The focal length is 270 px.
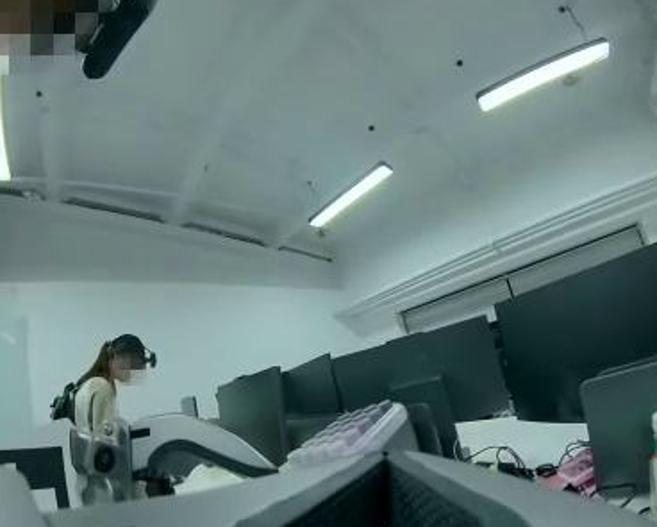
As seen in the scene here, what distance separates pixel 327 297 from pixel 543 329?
3974mm

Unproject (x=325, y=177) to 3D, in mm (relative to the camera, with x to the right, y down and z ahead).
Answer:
(-52, -1066, 3408)

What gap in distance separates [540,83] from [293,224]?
3.309 metres

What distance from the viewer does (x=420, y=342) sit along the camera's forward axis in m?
0.769

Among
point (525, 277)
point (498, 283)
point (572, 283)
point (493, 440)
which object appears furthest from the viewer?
point (498, 283)

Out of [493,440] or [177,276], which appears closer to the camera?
[493,440]

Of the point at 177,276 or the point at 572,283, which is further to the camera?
the point at 177,276

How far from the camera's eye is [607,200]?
187.2cm

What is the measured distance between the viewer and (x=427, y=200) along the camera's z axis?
3.591 metres

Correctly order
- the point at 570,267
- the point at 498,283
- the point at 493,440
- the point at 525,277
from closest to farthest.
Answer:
the point at 493,440 < the point at 570,267 < the point at 525,277 < the point at 498,283

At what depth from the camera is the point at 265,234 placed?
439.2 centimetres

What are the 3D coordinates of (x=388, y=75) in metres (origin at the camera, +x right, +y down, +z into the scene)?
(0.465, -1.740, 2.271)

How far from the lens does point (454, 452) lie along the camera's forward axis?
0.590m

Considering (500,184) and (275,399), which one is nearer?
(275,399)

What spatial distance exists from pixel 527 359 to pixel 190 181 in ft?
11.051

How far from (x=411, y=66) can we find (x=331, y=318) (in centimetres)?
345.5

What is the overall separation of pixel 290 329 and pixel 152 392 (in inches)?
73.91

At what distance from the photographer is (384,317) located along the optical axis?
4.115 m

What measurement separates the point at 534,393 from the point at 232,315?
11.118 feet

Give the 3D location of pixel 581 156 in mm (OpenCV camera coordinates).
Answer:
(2605, -1315, 2101)

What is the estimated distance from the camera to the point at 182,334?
294.3 cm

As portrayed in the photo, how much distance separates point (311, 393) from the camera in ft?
3.457

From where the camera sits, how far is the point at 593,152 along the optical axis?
1.995 m
